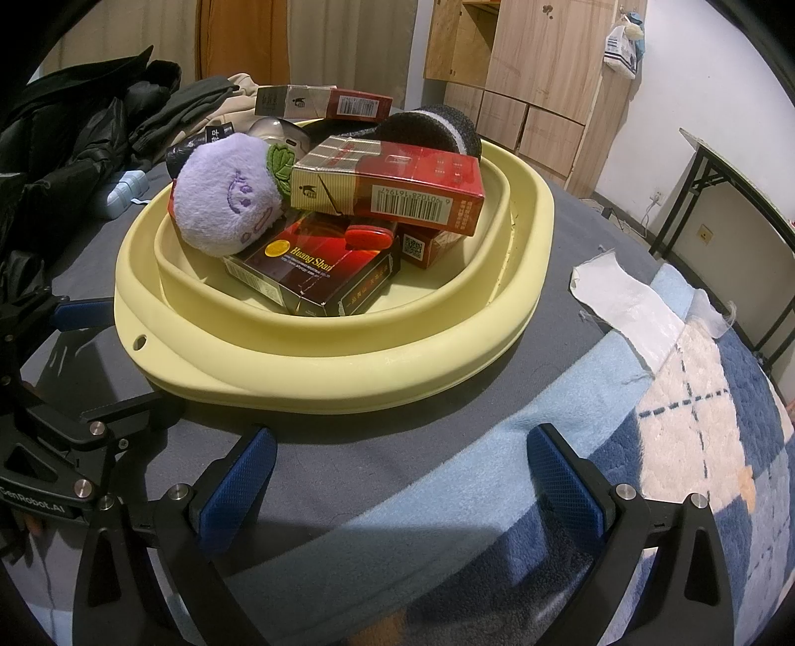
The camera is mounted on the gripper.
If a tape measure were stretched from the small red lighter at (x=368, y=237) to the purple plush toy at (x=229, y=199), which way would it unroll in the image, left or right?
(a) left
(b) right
a
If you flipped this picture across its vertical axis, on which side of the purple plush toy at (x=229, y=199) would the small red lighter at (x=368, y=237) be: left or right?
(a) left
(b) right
a
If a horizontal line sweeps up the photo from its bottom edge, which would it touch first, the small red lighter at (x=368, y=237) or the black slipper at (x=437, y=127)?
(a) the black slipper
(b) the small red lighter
b
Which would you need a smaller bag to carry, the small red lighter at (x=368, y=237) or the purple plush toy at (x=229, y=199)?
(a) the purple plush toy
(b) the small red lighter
b
